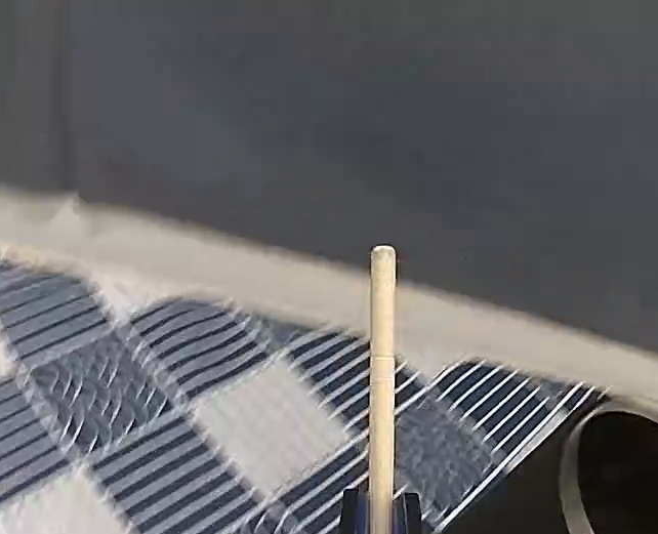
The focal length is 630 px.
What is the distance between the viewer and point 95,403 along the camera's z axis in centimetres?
34.2

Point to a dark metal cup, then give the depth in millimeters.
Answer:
(653, 519), 247 millimeters

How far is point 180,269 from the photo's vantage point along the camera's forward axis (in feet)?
1.474

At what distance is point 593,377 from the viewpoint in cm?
49.3

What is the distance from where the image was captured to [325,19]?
1.134ft

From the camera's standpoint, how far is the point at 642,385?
505 mm

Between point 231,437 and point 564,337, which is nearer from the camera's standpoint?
point 231,437

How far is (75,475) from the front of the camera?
0.307m

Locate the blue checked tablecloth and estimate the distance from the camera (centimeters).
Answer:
[48, 406], 33.0 centimeters

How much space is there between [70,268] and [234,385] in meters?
0.141

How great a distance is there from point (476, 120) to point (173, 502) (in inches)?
11.32

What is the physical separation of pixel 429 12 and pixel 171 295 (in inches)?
9.58

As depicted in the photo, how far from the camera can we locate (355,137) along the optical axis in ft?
1.309

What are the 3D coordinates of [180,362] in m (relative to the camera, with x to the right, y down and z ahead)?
(-0.092, 0.057, 0.381)

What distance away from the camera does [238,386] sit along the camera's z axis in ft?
1.253

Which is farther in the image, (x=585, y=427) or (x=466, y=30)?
(x=466, y=30)

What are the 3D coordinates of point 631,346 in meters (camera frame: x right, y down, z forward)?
(0.270, 0.066, 0.515)

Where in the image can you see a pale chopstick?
(381,406)

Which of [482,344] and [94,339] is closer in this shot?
[94,339]

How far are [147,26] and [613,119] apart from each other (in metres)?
0.293
